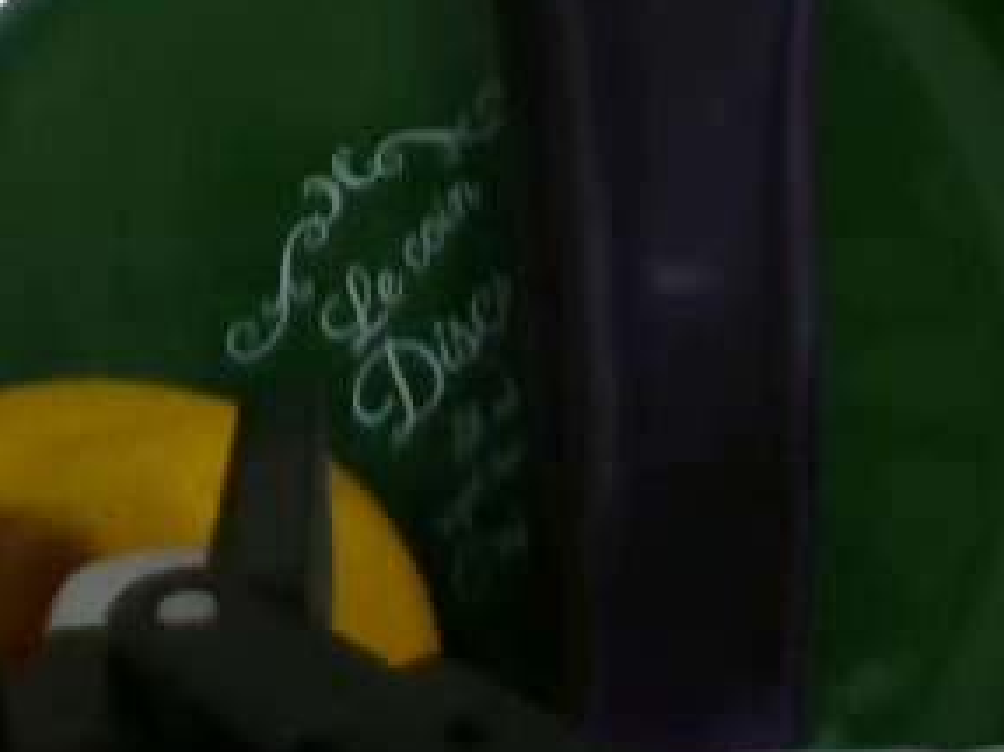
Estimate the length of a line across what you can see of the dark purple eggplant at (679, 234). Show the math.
Actual size ≈ 3.7 cm
Edge pixels: (522, 234), (813, 234)
Size in pixels = 813 - 522 = 291 px
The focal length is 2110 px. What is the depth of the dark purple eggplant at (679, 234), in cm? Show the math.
Depth = focal length · actual size / size in pixels = 2110 · 3.7 / 291 = 26.8 cm
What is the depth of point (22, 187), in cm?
29.6
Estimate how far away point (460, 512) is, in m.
0.29
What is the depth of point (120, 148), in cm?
29.7
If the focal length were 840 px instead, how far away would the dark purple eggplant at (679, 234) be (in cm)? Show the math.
Depth = focal length · actual size / size in pixels = 840 · 3.7 / 291 = 10.7 cm
